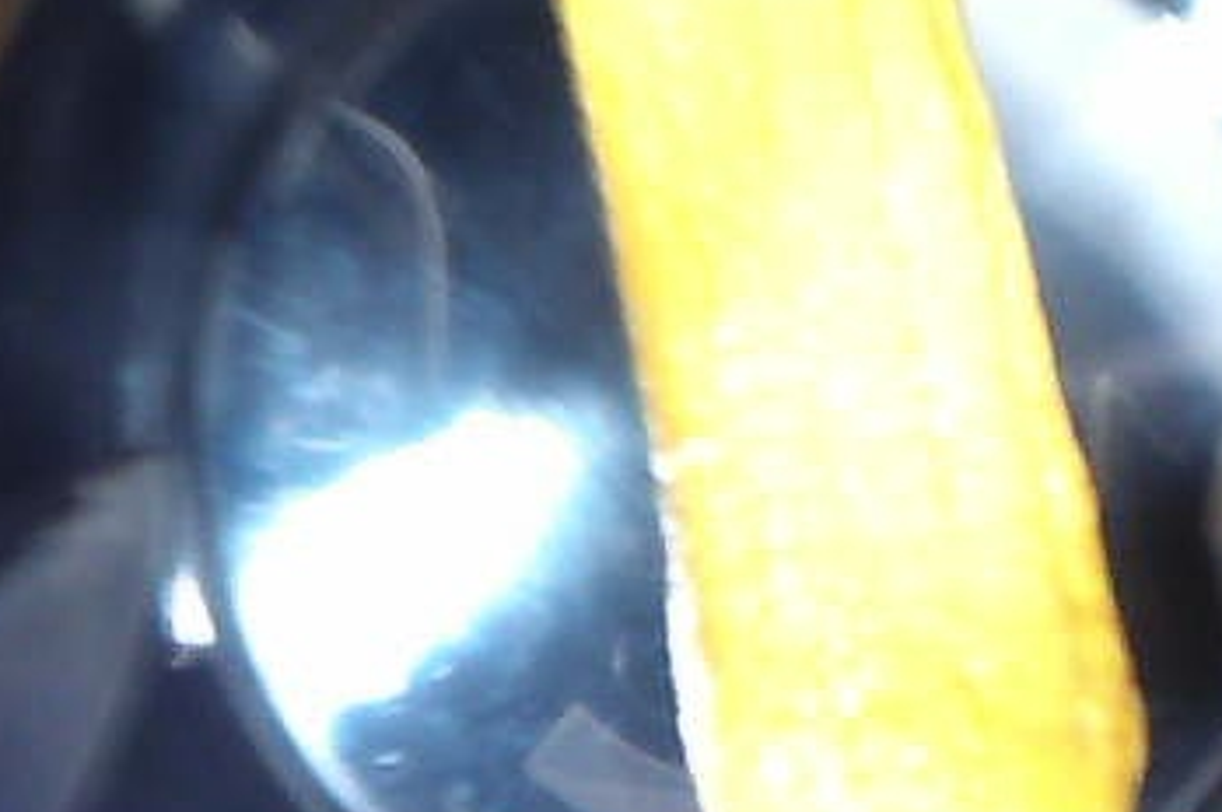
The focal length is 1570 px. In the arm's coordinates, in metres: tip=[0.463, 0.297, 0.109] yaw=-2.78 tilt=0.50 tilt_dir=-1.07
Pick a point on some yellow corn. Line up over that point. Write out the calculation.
Yellow corn: at (908, 708)
Going straight down, the gripper lands at: (730, 485)
Error right in the picture ≈ 0.015 m
Error up in the picture ≈ -0.016 m
Picture right, in the arm's axes = (cos(yaw), sin(yaw)) = (cos(-2.78), sin(-2.78)) = (-0.935, -0.354)
Picture up, in the arm's axes = (-sin(yaw), cos(yaw)) = (0.354, -0.935)
Move = error right × picture right + error up × picture up = 0.015 × (-0.935, -0.354) + (-0.016) × (0.354, -0.935) = (-0.020, 0.010) m
New position = tip + move = (0.463, 0.297) + (-0.020, 0.010) = (0.443, 0.307) m
Length of the move = √((-0.020)² + 0.010²) = 0.022 m
Lined up before moving (within 0.02 m)? 0.022 ≥ 0.02, so no
